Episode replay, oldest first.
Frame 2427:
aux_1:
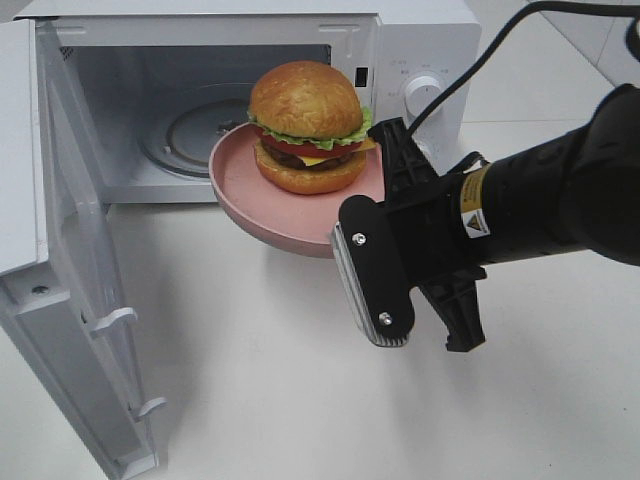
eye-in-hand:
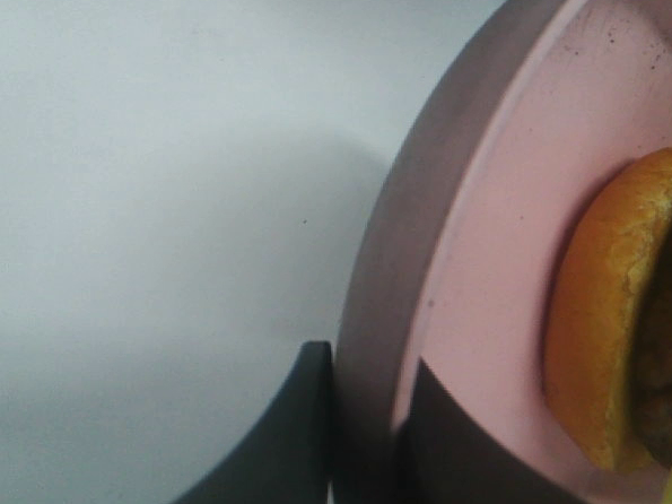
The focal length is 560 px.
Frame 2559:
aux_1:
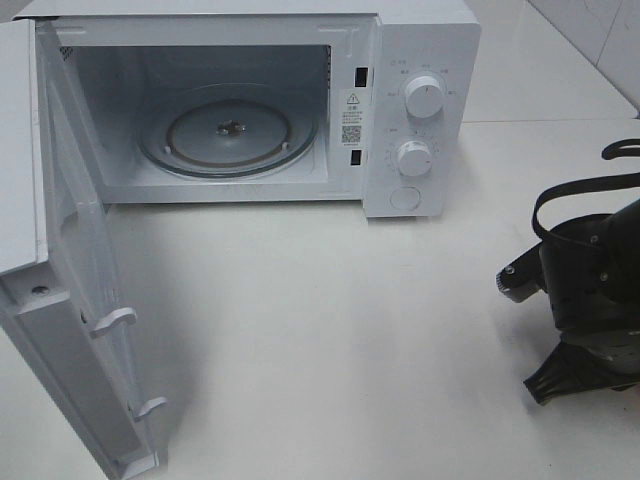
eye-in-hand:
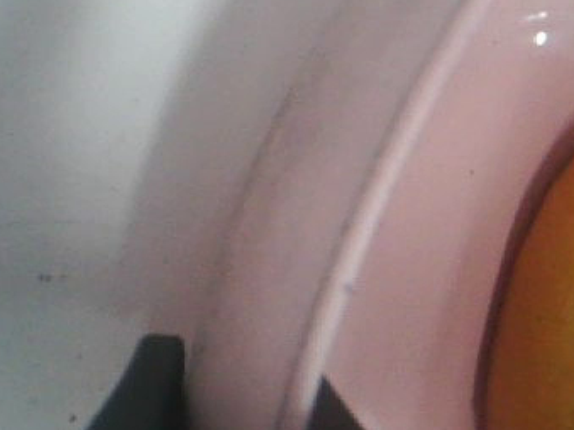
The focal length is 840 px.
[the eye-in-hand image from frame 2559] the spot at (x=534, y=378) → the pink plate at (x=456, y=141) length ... 1.9 inches
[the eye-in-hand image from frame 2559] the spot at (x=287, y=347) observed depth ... 3.4 inches
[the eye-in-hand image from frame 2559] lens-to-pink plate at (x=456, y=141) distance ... 5.6 inches
